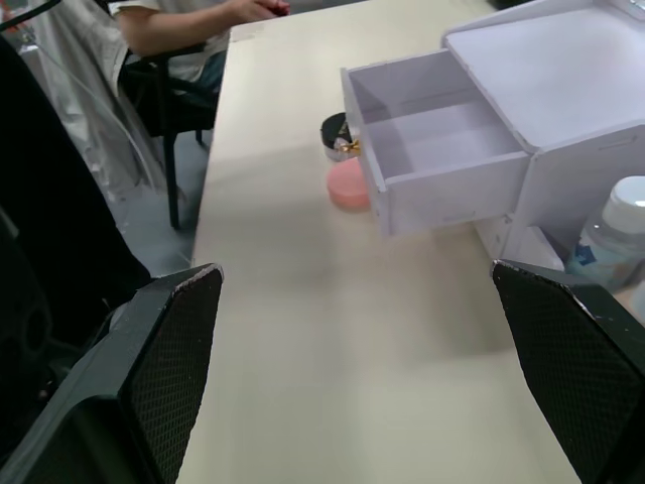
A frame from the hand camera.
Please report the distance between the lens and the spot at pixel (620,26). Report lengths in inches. roughly 11.2 inches
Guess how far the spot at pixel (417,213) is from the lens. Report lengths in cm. roughly 24.5 centimetres
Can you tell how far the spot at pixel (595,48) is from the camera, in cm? roughly 27.1 centimetres
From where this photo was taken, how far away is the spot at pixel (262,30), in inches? roughly 27.5 inches
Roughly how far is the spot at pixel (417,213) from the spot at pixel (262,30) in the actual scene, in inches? roughly 23.7 inches
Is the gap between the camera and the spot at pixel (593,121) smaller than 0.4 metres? yes
